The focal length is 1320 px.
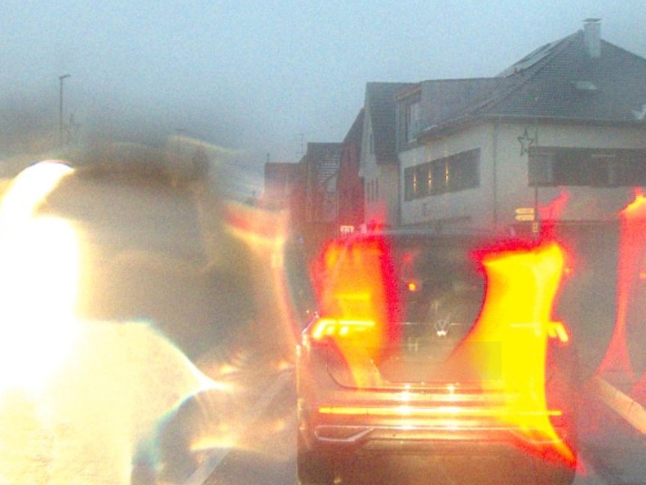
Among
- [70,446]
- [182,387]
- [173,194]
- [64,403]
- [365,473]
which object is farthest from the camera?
[173,194]

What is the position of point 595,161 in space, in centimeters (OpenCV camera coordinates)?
(1371, -390, 6548)

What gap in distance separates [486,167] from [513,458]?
52.4 metres

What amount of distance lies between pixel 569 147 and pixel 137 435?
5127 cm

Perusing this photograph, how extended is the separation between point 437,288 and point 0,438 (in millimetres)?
4184

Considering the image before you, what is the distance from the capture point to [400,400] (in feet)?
25.2

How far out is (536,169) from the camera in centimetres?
5982

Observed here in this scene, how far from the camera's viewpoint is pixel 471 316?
772 cm

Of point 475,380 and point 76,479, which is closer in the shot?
point 475,380

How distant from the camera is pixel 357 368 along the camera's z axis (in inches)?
304

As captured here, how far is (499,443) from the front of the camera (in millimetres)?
7589

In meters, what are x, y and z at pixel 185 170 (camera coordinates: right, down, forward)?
(-1.61, -0.81, 15.68)

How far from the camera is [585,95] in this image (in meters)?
61.8

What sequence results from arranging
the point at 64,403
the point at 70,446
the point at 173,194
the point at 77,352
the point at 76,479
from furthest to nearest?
the point at 77,352, the point at 173,194, the point at 64,403, the point at 70,446, the point at 76,479

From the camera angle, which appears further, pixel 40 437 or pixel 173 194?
pixel 173 194

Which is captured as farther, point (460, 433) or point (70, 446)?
point (70, 446)

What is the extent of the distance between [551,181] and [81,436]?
51.1 metres

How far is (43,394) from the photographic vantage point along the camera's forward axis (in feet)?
41.8

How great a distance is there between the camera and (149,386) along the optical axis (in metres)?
13.7

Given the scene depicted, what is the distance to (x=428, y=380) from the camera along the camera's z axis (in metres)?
7.71

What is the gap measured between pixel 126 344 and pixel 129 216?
397 cm

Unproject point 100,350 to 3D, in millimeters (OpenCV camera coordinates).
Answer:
(-3049, 1413, 18379)

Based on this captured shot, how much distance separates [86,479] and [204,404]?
12.4 ft
